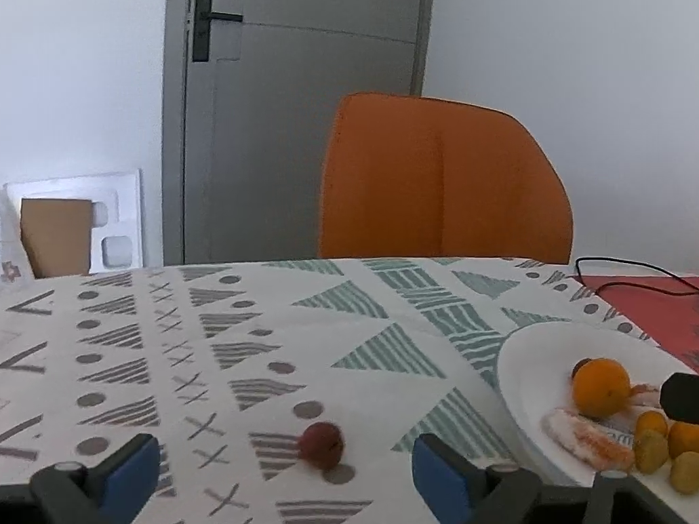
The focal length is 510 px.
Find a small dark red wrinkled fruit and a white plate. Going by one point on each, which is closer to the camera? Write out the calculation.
Small dark red wrinkled fruit: pixel (321, 440), depth ≈ 25.9 cm
White plate: pixel (536, 360), depth ≈ 32.2 cm
Depths: 25.9 < 32.2
Closer to the camera: small dark red wrinkled fruit
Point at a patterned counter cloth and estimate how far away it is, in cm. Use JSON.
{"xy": [220, 360], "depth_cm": 33.7}
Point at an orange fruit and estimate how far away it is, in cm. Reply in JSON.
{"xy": [600, 385], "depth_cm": 29.0}
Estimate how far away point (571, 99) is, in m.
0.982
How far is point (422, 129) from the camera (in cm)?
74.8
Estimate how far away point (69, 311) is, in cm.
38.1
